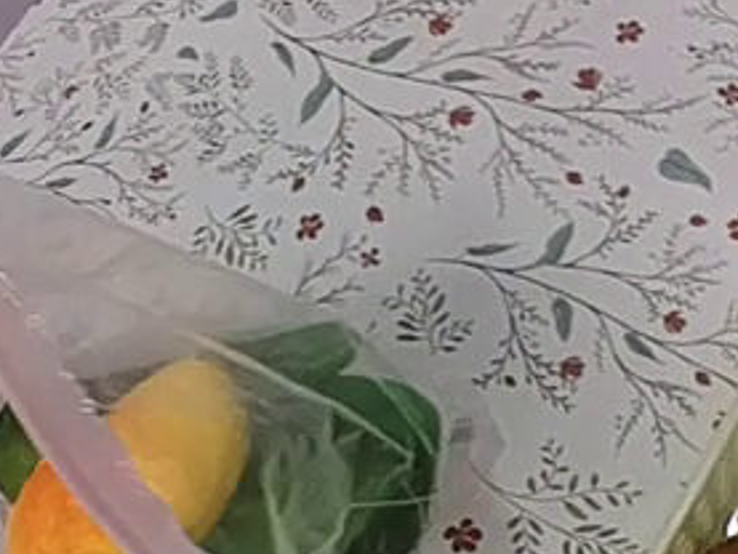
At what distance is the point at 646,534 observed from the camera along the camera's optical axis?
14.61 inches

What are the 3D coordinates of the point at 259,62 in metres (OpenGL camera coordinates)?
(-0.073, 0.141, -0.586)

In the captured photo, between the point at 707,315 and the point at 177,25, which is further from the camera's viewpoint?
the point at 177,25

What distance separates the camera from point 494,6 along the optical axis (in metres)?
0.53

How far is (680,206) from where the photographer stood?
0.43 meters

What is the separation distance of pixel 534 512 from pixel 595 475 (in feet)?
0.11

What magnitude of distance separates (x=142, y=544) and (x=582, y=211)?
324mm

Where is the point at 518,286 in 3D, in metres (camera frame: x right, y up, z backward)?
(0.074, -0.005, -0.446)

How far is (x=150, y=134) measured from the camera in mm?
595

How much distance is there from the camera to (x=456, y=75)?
0.52 metres

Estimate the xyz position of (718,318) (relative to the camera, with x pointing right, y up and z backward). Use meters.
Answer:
(0.162, -0.019, -0.400)

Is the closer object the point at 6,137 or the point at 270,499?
the point at 270,499

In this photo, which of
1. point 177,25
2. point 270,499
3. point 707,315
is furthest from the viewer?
point 177,25

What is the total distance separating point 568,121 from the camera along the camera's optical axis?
47.7cm

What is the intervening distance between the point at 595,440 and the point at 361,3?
32.7 cm

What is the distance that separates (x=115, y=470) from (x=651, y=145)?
0.35 metres

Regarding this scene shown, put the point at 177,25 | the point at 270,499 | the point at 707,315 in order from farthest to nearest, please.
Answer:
the point at 177,25 → the point at 707,315 → the point at 270,499

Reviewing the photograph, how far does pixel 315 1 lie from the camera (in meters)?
0.59

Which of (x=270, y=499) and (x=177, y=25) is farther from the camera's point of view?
(x=177, y=25)

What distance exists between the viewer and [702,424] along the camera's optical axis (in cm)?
38.3

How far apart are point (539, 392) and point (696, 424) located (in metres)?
0.08

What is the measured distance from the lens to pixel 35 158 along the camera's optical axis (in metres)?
0.63

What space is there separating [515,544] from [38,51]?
543 millimetres
